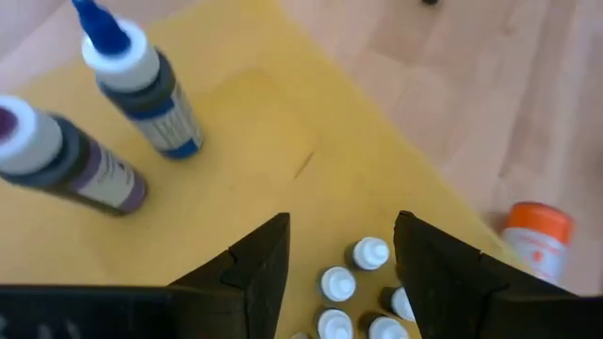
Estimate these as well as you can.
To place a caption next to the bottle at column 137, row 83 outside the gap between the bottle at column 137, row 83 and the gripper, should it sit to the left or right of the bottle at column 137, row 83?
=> left
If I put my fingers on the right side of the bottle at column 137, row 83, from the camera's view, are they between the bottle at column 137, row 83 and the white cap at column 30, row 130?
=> no
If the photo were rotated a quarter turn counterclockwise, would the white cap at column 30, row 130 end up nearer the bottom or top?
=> bottom
